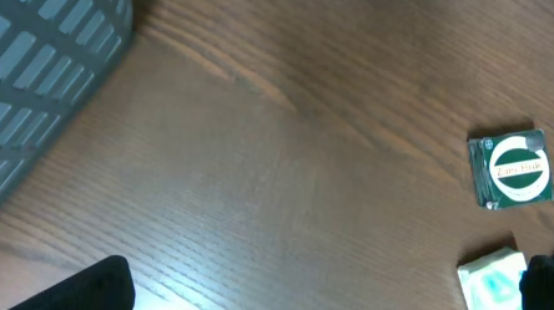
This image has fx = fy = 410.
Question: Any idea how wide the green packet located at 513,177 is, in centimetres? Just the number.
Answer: 6.5

